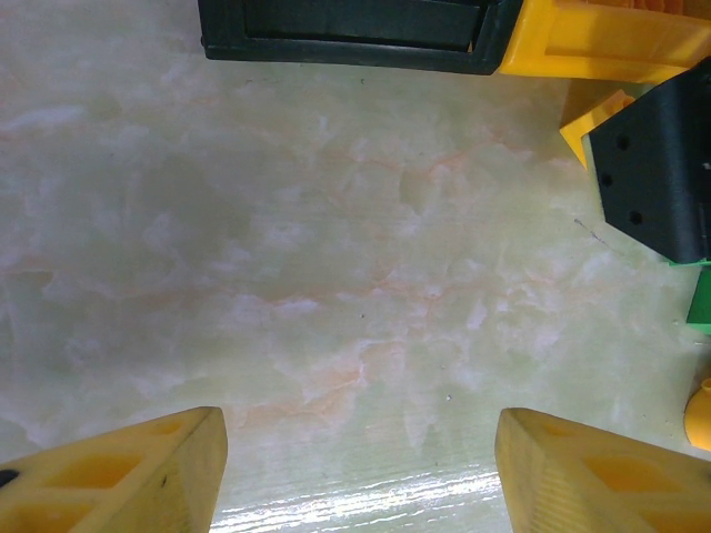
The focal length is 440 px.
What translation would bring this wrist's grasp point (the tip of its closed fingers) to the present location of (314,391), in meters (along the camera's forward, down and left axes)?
(0.088, 0.023, 0.018)

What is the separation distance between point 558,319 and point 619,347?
0.038m

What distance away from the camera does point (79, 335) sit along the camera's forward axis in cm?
16.5

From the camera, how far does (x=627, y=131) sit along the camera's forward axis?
0.477ft

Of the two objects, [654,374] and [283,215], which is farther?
[654,374]

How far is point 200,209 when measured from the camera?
180 millimetres

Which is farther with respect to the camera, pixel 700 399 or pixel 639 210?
pixel 700 399

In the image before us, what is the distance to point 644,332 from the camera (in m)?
0.224

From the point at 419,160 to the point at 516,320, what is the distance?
0.291ft

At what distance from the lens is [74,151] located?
0.171 m

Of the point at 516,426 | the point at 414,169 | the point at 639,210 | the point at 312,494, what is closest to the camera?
the point at 516,426

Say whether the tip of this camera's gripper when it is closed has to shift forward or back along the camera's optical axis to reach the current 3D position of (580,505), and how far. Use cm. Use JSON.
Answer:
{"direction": "back", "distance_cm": 3.5}

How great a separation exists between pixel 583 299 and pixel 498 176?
7.6cm

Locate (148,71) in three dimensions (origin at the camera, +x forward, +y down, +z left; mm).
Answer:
(181, -81, 87)

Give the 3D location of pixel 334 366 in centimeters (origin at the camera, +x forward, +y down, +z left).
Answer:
(18.6, 4.3, 0.9)

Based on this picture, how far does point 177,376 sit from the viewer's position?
0.172m

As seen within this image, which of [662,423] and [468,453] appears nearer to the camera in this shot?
[468,453]

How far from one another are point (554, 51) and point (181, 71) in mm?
159

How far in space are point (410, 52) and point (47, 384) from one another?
0.189m

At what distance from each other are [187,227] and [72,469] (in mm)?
123

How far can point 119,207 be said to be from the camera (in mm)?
173

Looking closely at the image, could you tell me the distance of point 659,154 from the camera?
13.7 cm

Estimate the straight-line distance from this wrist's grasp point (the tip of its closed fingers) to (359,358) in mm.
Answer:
94

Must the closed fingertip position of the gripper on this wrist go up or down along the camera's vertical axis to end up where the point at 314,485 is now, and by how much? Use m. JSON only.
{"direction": "down", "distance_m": 0.061}

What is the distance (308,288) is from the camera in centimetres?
18.7

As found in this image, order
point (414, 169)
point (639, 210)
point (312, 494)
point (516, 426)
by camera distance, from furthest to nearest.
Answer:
point (414, 169)
point (312, 494)
point (639, 210)
point (516, 426)

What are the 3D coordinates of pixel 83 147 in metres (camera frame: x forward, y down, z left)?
(0.172, -0.047, 0.108)
